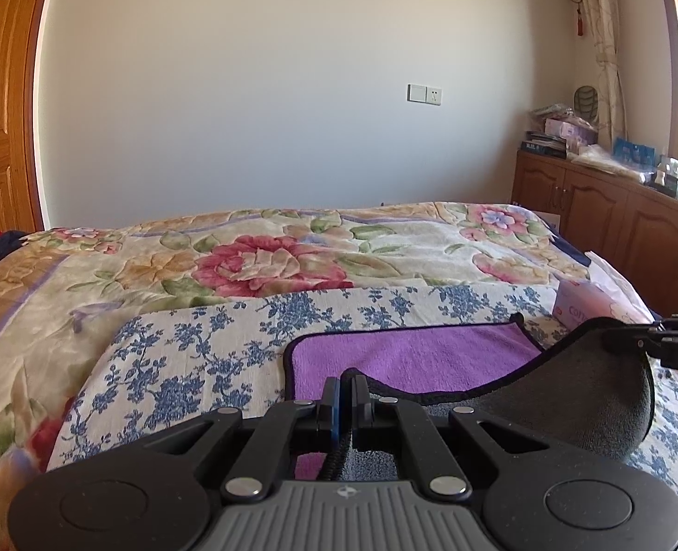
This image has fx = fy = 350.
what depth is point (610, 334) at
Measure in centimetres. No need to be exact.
20 centimetres
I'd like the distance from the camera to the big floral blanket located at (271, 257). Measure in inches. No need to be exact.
24 inches
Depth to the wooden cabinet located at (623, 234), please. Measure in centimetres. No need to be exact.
99 centimetres
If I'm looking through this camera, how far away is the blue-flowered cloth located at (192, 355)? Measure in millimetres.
321 millimetres
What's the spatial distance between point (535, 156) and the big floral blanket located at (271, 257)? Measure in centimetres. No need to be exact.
152 centimetres
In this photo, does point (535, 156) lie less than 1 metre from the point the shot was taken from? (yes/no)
no
